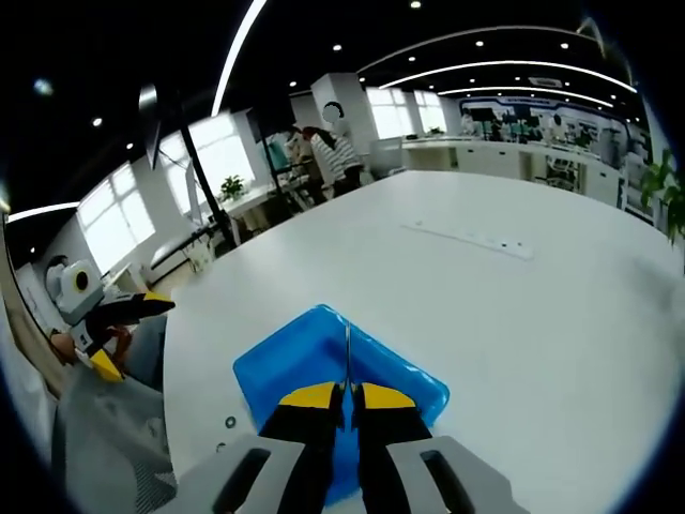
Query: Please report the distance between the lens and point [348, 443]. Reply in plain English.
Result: Point [348, 443] has a depth from the camera of 15.4 centimeters.
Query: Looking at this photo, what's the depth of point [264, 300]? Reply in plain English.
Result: The estimated depth of point [264, 300] from the camera is 38.1 centimeters.
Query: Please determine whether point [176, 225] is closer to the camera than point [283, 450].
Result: no
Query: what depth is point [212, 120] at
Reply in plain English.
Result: In camera coordinates, point [212, 120] has a depth of 293.3 centimeters.
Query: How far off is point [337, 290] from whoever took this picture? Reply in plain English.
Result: The photo places point [337, 290] at a depth of 35.2 centimeters.
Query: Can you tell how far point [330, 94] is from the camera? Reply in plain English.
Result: The photo places point [330, 94] at a depth of 297.6 centimeters.
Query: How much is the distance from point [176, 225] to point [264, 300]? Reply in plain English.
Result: As the crow flies, point [176, 225] to point [264, 300] is 418.1 centimeters.
